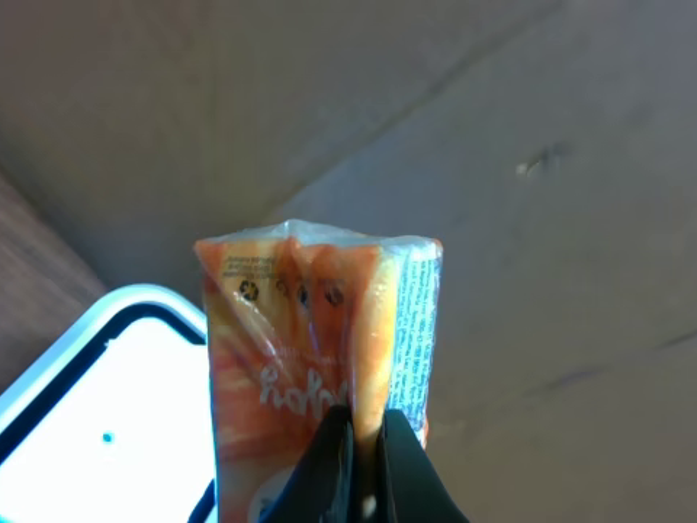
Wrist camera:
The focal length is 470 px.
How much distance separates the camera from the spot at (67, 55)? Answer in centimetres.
22.4

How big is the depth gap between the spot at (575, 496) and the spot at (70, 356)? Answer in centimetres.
8.5

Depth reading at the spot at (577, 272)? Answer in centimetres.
18.8

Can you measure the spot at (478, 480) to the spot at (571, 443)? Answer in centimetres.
5.9

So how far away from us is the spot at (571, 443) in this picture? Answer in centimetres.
22.8

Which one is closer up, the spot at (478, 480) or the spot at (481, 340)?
spot at (481, 340)

